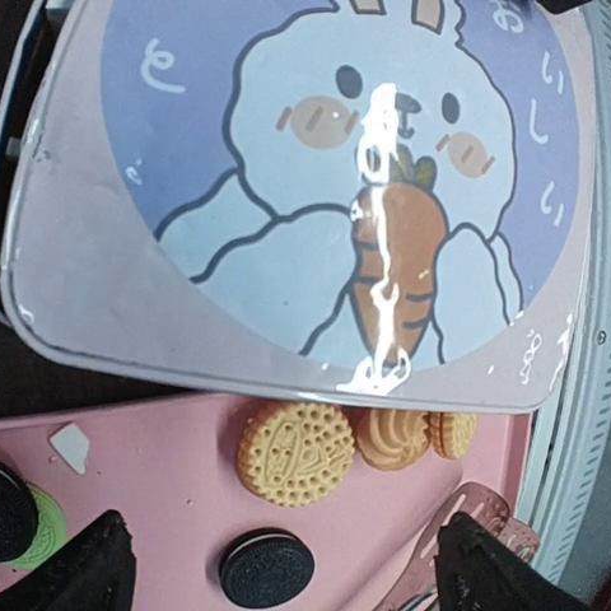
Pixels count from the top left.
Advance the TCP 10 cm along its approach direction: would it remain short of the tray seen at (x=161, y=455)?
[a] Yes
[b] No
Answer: b
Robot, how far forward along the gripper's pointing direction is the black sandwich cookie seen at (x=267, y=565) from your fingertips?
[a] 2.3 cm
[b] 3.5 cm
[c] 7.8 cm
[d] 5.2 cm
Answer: d
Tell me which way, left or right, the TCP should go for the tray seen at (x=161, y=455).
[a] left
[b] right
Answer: a
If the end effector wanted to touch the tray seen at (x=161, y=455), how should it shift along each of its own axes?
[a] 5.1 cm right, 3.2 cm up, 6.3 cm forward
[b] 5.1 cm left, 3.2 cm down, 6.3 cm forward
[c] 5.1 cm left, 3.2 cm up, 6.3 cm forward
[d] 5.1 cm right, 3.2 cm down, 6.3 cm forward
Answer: b
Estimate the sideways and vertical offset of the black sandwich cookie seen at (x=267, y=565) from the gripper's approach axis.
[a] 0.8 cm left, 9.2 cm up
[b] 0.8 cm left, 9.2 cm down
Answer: b
